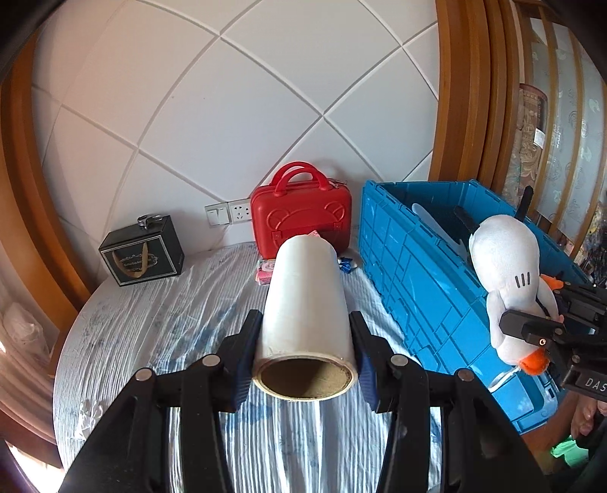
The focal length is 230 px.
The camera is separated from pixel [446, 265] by 11.8 inches.
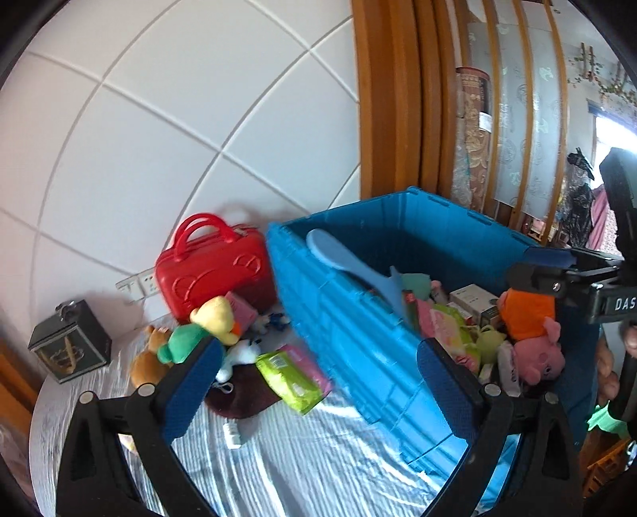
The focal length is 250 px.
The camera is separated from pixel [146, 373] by 15.8 inches.
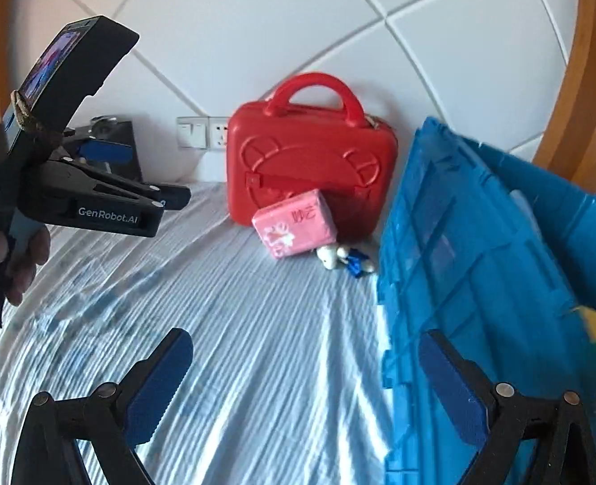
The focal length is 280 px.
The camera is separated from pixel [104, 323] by 14.5 inches.
